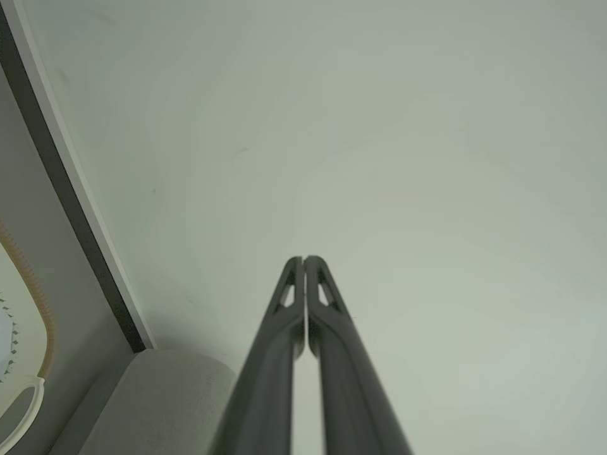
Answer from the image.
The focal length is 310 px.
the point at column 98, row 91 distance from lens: 19.7 inches
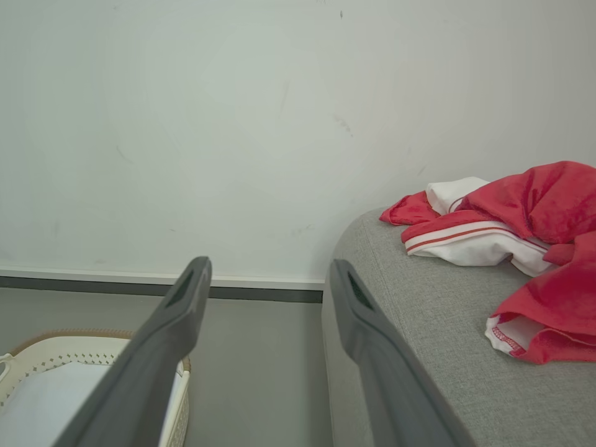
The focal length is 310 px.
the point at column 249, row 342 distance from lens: 25.1 inches
